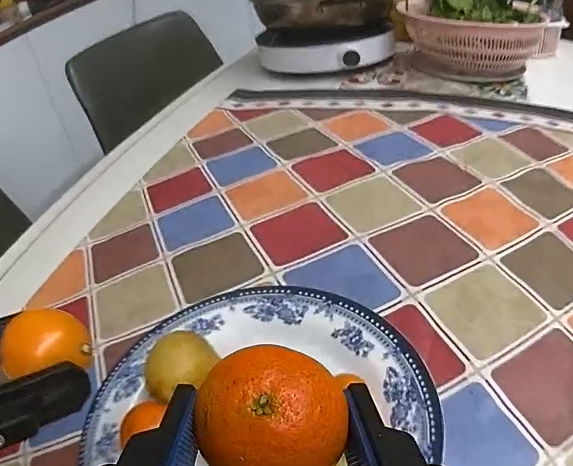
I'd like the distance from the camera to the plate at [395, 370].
237 mm

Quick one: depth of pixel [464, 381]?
234 mm

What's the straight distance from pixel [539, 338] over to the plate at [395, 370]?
106 mm

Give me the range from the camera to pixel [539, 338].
244 mm

